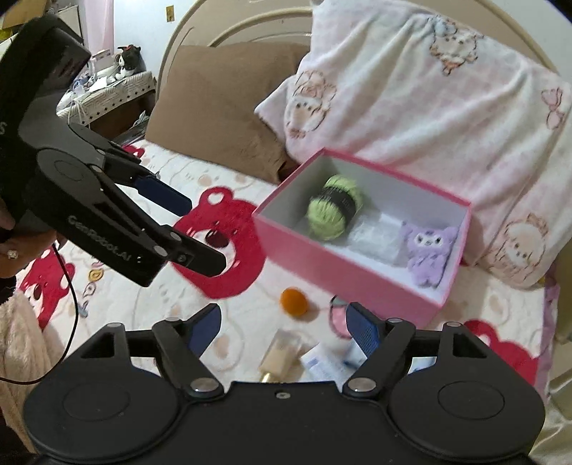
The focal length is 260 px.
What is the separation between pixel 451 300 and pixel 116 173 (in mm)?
471

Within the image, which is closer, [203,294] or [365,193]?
[203,294]

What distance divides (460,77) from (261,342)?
1.700 feet

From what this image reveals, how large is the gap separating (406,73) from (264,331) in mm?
474

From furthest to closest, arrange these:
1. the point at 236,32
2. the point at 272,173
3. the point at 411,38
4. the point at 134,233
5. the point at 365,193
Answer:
1. the point at 236,32
2. the point at 272,173
3. the point at 365,193
4. the point at 411,38
5. the point at 134,233

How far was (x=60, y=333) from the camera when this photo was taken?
1.185 ft

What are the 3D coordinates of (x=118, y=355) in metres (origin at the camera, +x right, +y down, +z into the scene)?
(-0.048, 0.031, 0.063)

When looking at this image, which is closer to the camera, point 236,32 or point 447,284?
point 447,284

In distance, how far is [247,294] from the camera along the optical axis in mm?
425

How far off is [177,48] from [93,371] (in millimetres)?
1155

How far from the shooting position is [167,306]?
41.2 cm

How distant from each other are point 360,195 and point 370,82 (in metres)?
0.207

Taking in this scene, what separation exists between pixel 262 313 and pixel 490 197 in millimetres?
419

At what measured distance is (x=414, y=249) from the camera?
407 mm

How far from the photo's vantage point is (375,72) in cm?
35.6

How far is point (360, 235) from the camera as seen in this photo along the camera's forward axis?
0.436m

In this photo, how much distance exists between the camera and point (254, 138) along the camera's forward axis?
558mm

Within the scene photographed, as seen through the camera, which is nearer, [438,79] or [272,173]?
[438,79]

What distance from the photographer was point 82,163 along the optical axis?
4.74 inches

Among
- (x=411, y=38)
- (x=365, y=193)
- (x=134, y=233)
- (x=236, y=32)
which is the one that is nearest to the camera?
(x=134, y=233)

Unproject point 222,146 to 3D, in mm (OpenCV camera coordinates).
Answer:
(-147, -248, 607)

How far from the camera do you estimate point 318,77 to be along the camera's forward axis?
1.369ft

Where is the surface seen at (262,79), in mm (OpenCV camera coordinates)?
(-47, -381, 516)
